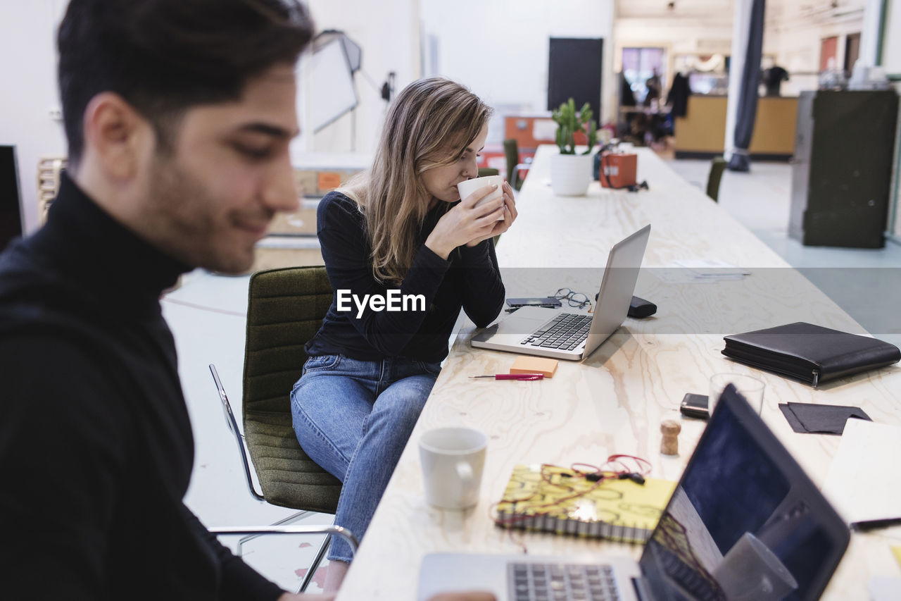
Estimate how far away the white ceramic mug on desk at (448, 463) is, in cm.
99.6
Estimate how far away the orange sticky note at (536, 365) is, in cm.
152.1
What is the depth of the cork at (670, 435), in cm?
117.0
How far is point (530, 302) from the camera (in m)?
2.006
